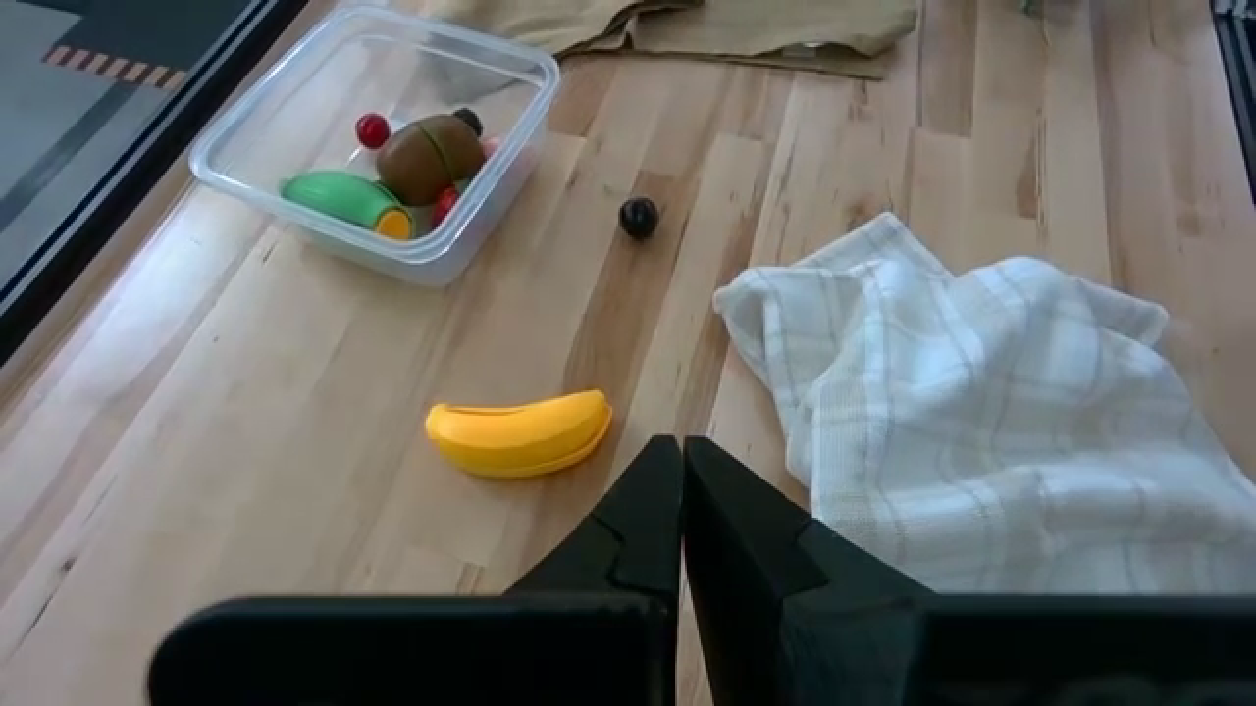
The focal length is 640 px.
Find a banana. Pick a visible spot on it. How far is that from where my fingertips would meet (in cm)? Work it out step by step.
Where the fingertips would meet: pixel (691, 469), depth: about 11.0 cm
Banana: pixel (503, 442), depth: about 31.5 cm
Forward = object depth - fingertip depth = 31.5 - 11.0 = 20.5 cm
Right of the fingertips: about -7.4 cm
Down from the fingertips: about 2.2 cm
Straight-line distance = sqrt(forward^2 + right^2 + down^2) = sqrt(20.5^2 + (-7.4)^2 + 2.2^2) = 21.9 cm
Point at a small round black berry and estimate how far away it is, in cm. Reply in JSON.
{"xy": [638, 212], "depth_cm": 39.7}
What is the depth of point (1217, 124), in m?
0.454
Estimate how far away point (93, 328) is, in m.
0.381
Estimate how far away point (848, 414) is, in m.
0.270
